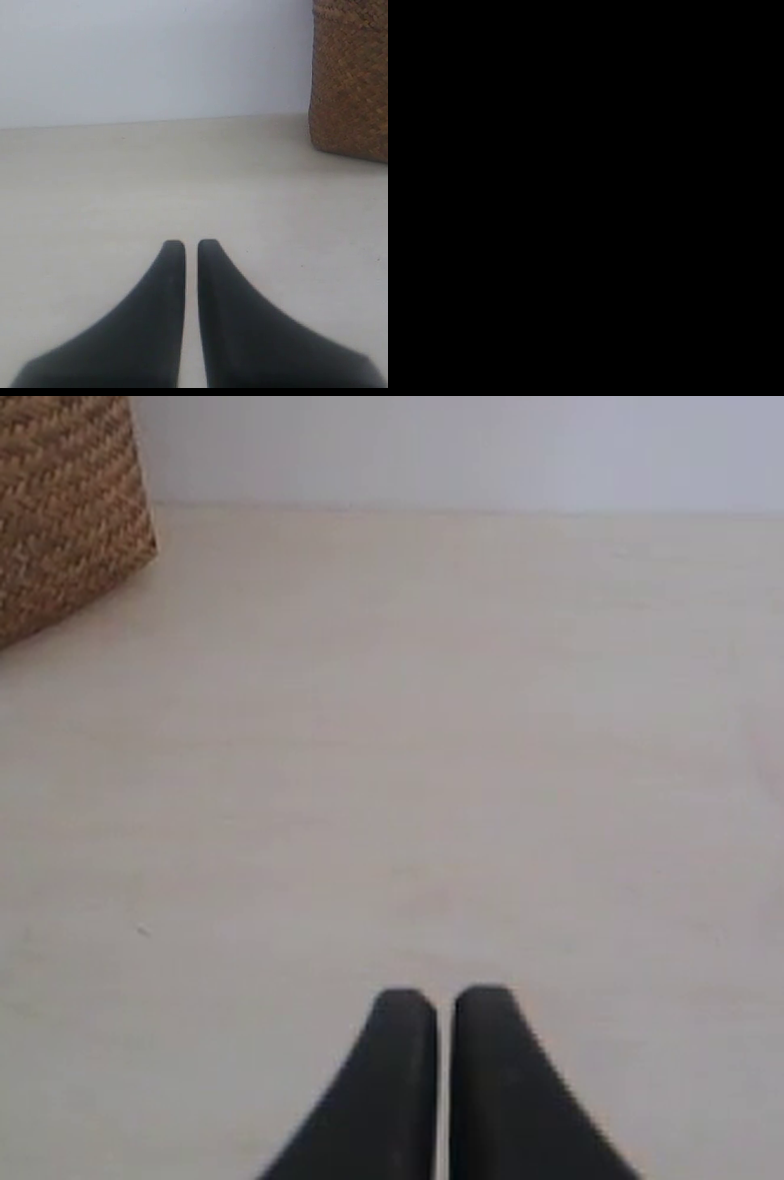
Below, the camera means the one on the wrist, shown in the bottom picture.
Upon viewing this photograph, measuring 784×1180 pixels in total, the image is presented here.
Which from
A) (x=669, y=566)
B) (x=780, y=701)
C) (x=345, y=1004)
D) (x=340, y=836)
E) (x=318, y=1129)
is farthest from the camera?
(x=669, y=566)

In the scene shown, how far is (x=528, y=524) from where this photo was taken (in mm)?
649

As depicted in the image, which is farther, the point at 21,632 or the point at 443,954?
the point at 21,632

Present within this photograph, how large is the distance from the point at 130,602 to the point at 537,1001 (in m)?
0.322

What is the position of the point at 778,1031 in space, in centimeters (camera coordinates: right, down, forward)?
(11.6, 7.3, 34.6)

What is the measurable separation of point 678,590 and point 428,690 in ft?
0.520

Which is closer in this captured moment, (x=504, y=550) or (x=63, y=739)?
(x=63, y=739)

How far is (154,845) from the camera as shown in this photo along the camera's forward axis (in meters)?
0.428

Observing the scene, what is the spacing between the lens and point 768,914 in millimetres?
388

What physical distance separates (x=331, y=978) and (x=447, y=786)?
0.354 ft

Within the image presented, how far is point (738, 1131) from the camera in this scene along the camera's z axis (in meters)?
0.319

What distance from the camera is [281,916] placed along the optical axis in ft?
1.296

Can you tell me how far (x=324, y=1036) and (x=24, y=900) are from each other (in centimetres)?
12.3

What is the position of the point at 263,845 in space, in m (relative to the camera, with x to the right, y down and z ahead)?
(-0.046, 0.021, 0.425)

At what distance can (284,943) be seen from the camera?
38.5 cm

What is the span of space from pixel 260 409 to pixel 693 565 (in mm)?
246

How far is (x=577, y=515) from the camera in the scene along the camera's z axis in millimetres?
657

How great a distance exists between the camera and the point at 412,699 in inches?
19.83

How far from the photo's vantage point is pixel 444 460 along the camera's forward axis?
0.637 metres

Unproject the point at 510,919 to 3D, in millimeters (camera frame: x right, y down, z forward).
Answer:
(40, 44, 390)

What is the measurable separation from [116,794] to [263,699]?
0.083 m

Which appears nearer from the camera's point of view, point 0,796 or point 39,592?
point 0,796

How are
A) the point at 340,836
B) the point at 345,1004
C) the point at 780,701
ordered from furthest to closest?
1. the point at 780,701
2. the point at 340,836
3. the point at 345,1004
